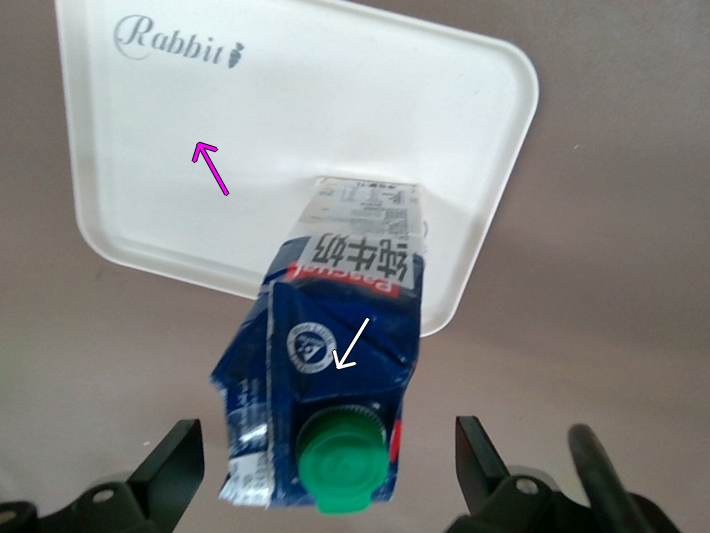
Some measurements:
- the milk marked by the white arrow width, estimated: 6.5 cm
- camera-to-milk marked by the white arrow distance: 14.6 cm
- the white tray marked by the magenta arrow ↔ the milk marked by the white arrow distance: 22.1 cm
